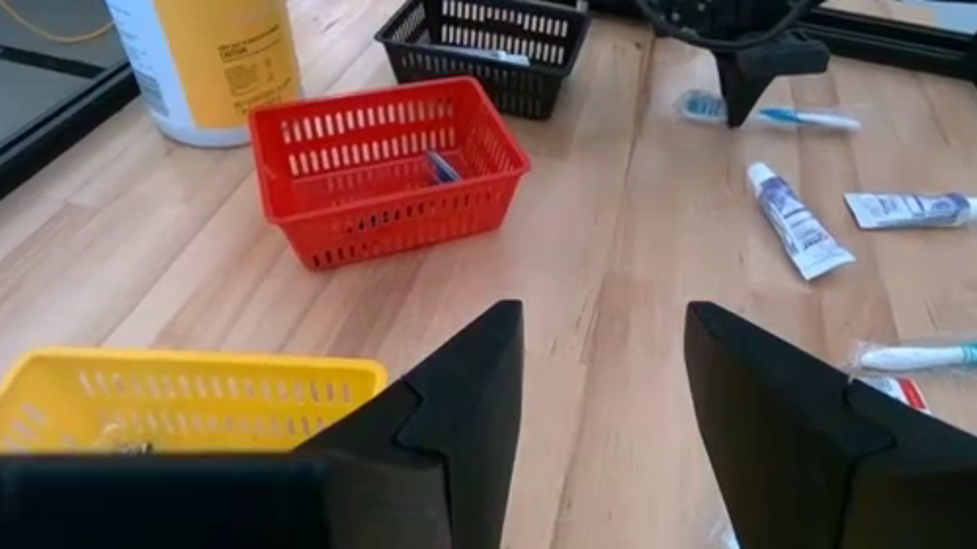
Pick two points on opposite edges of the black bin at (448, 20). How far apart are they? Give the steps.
Physical size ≈ 17.0 cm
Edges: (381, 31), (571, 67)
Size in pixels = √((571 − 381)² + (67 − 31)²) = 193 px
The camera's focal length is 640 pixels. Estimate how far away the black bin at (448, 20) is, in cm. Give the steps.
Depth = focal length × physical size ÷ size in pixels = 640 × 17.0 ÷ 193 = 56.4 cm
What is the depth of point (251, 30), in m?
0.42
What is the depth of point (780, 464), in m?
0.07
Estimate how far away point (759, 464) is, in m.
0.08
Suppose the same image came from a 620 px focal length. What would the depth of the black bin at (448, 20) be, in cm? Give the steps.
Depth = focal length × physical size ÷ size in pixels = 620 × 17.0 ÷ 193 = 54.6 cm
